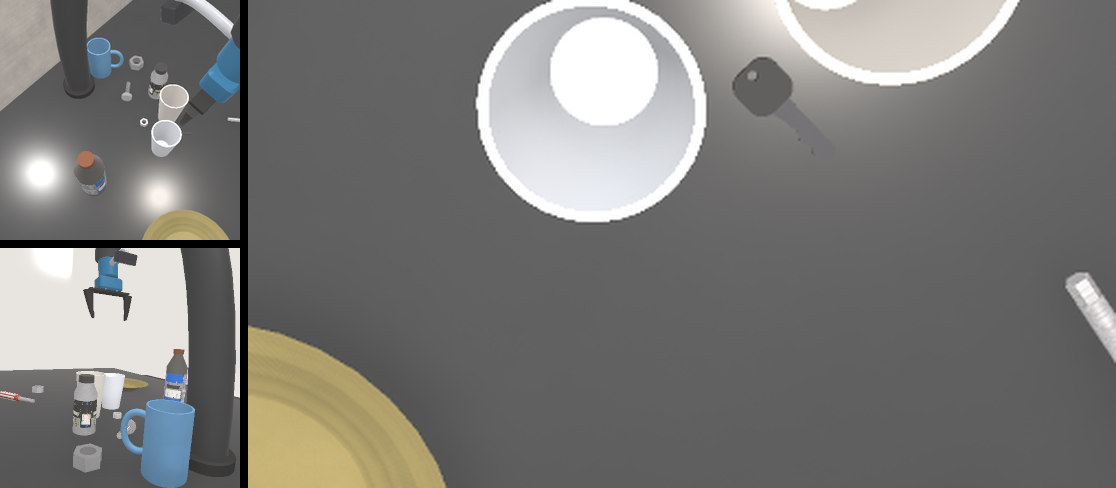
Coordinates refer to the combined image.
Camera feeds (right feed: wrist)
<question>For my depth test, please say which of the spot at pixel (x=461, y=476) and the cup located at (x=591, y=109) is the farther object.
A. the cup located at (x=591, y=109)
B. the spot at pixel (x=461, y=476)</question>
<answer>B.</answer>
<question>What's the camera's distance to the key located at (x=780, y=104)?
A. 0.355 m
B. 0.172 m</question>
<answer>A.</answer>
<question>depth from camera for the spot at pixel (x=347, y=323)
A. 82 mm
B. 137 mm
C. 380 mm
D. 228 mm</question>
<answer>C.</answer>
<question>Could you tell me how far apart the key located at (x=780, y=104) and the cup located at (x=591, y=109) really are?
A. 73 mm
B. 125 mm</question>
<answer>A.</answer>
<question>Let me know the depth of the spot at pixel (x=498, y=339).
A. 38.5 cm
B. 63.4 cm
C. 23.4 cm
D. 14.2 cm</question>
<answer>A.</answer>
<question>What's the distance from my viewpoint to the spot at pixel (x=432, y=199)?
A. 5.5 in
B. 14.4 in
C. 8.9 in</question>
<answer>B.</answer>
